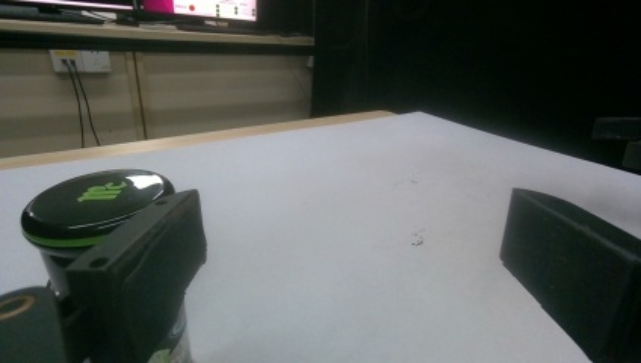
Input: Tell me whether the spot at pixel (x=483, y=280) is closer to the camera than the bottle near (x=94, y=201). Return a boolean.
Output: False
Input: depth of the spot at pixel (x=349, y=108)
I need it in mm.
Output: 1641 millimeters
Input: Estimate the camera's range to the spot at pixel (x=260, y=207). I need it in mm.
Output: 315 millimeters
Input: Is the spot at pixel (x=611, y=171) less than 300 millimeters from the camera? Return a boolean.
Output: False
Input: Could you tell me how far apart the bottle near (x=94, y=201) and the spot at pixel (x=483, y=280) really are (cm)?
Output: 25.5 centimeters
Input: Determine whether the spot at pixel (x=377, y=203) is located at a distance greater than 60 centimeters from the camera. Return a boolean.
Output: False
